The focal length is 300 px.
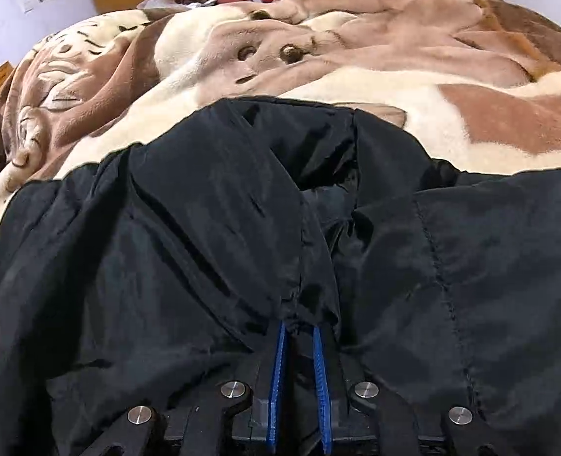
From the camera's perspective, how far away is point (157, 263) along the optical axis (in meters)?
0.133

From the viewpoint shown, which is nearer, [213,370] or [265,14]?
[213,370]

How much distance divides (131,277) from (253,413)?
0.098 m

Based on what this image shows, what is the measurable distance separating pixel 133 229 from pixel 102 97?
46.5cm

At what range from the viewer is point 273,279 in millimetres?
116

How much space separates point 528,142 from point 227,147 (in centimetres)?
22.4

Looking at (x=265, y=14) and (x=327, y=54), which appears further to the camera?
(x=265, y=14)

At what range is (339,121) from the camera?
0.154 meters

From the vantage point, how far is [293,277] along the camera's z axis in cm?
11.3

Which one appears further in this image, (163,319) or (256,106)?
(256,106)

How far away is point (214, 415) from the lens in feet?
0.200

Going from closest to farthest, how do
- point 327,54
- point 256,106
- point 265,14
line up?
point 256,106, point 327,54, point 265,14

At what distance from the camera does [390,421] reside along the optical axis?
56 mm

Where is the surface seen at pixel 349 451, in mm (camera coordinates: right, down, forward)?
(16, 53, 56)

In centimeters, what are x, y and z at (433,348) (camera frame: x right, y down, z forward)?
(5.4, 4.2, 9.1)

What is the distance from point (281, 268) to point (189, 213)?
0.173 feet

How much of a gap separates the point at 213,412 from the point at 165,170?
0.399 feet

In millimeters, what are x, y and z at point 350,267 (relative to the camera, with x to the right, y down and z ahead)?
(27, 15, 116)

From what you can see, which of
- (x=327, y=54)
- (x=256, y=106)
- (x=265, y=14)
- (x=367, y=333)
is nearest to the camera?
(x=367, y=333)

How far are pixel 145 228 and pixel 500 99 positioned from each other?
306 mm

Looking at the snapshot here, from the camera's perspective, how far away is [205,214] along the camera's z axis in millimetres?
135

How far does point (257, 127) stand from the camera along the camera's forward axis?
0.154m

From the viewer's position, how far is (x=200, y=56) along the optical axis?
16.56 inches
